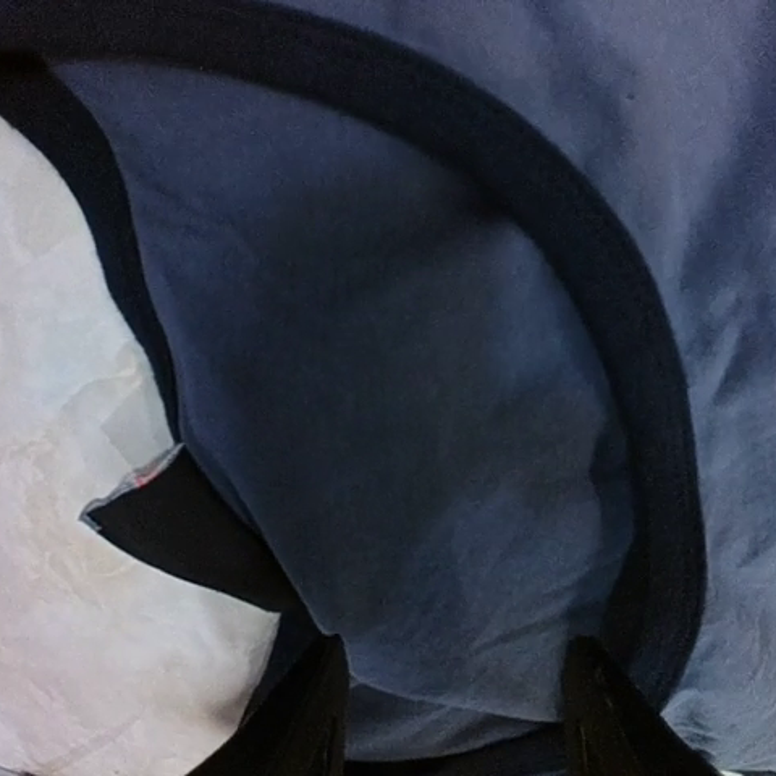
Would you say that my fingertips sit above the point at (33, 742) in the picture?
Yes.
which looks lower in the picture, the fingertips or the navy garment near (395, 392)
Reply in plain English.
The fingertips are lower in the picture.
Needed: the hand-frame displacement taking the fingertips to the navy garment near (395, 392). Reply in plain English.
The three-part move needed to put the fingertips on the navy garment near (395, 392) is 0.012 m left, 0.040 m up and 0.033 m forward.
